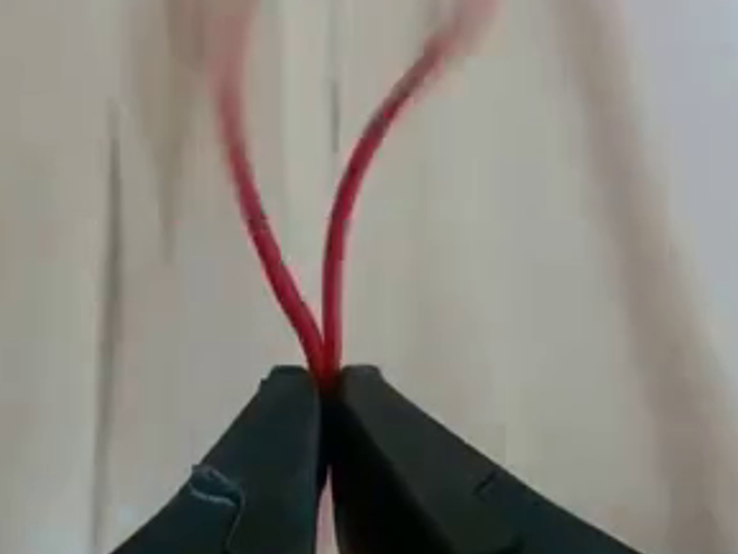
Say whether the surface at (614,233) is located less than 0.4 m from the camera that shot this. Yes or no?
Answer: Yes
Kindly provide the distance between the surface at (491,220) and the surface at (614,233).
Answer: About 0.030 m apart.
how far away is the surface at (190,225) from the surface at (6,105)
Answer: Straight line: 0.060 m.
